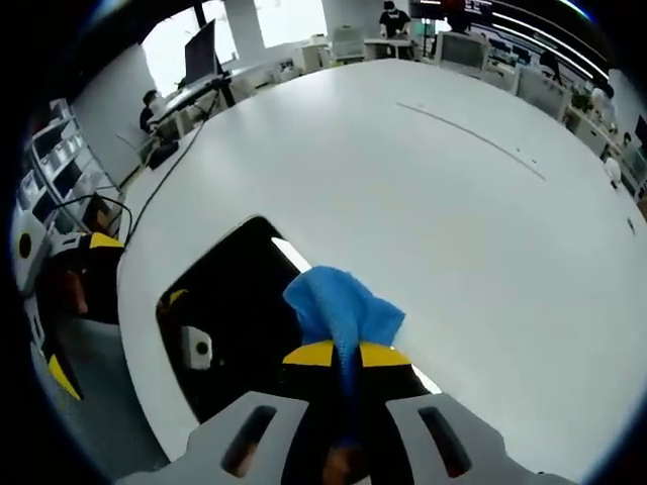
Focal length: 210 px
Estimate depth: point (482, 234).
16 centimeters

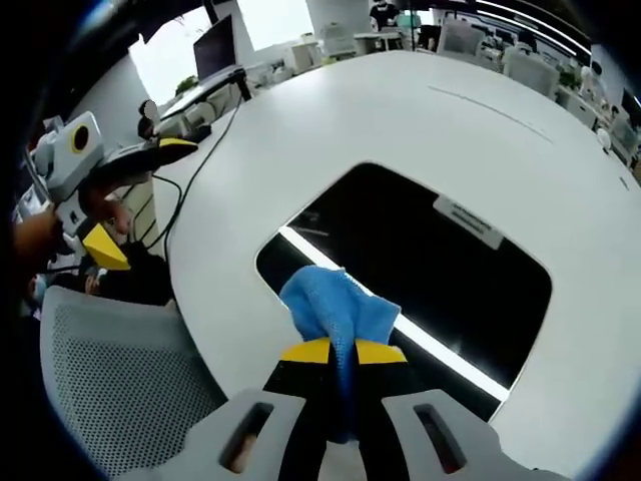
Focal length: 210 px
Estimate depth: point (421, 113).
27 centimeters

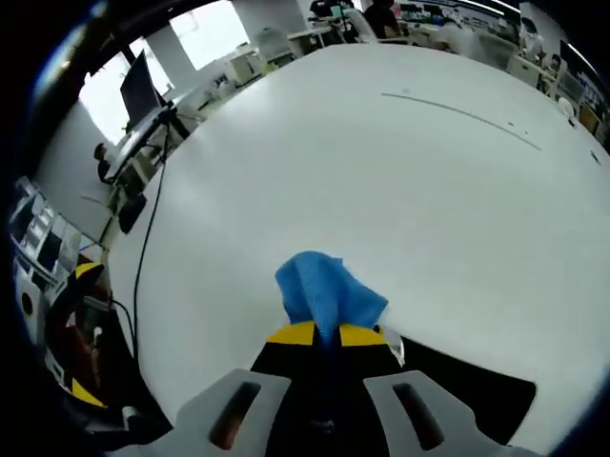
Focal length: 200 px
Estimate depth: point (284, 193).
21 centimeters

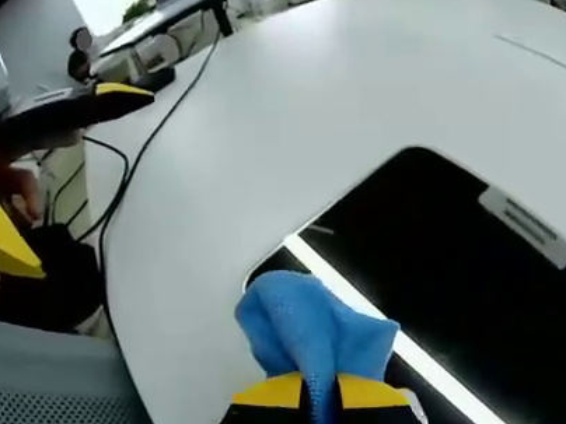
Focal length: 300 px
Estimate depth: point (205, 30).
92 centimeters

